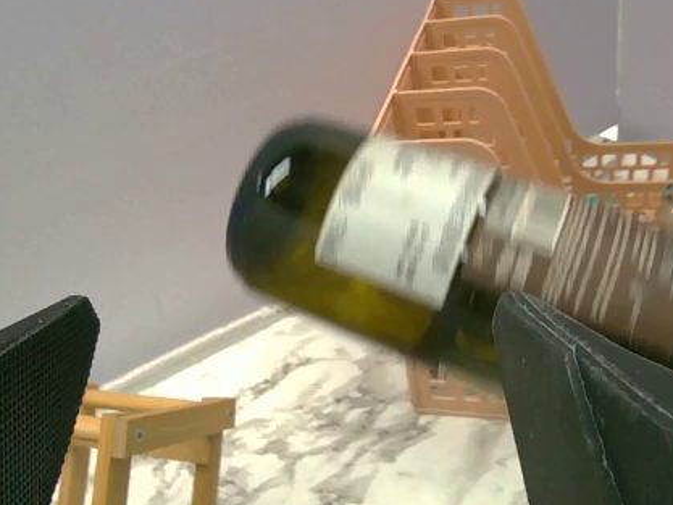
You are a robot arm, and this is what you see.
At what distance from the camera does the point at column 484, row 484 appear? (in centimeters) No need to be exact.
Approx. 57 centimeters
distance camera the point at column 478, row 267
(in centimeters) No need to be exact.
Approx. 22 centimeters
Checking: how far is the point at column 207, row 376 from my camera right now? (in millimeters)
Approx. 724 millimeters
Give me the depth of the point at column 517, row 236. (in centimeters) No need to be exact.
Approx. 22 centimeters
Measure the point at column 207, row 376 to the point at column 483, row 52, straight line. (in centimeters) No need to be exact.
Approx. 42 centimeters
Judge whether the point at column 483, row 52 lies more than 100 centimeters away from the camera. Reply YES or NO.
NO
